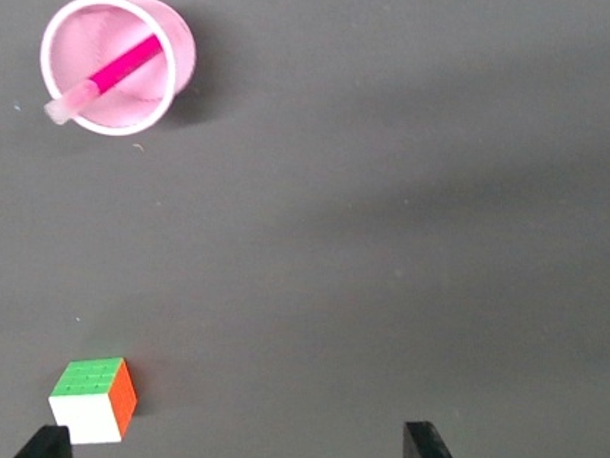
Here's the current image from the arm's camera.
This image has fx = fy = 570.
- Find a cube. Give the pixel, then the depth in inches.
- [92, 403], 20.9 inches
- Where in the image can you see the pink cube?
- I'd need a view that shows the pink cube, and this one doesn't.
